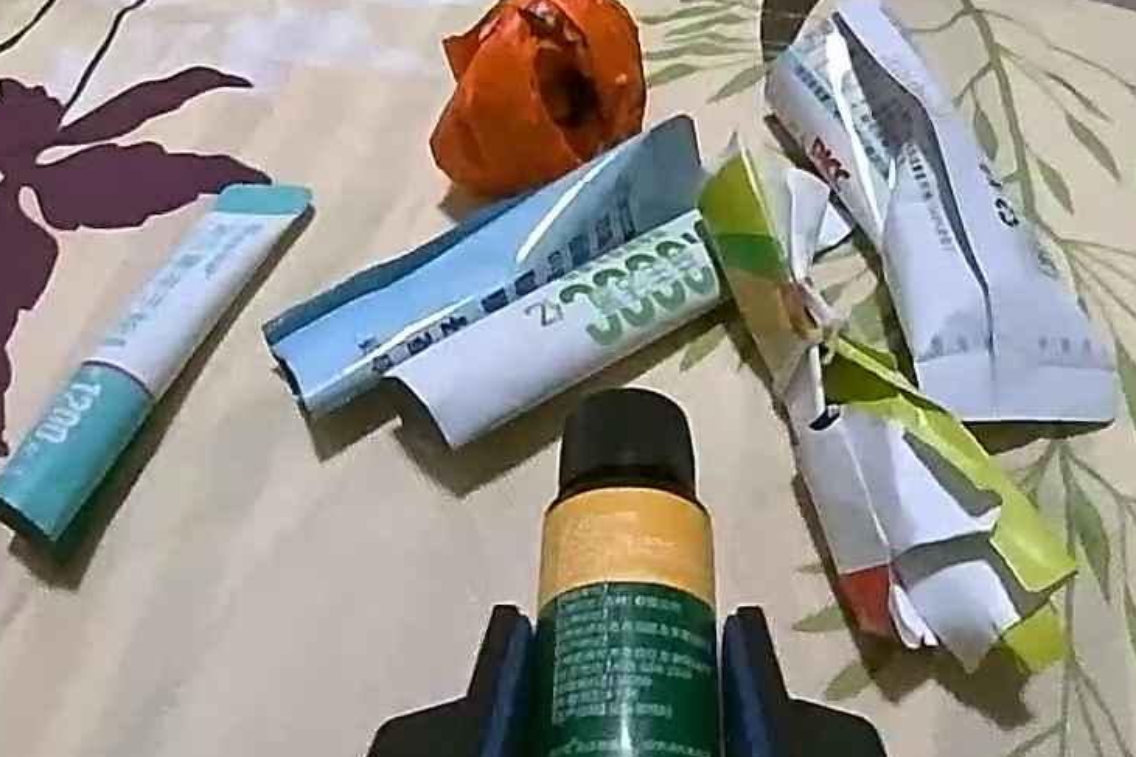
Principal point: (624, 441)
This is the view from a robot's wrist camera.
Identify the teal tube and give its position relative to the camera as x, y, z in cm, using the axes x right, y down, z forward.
(-8.3, -0.6, 15.2)
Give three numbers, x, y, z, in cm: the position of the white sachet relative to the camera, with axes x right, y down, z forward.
(5.5, -2.9, 16.1)
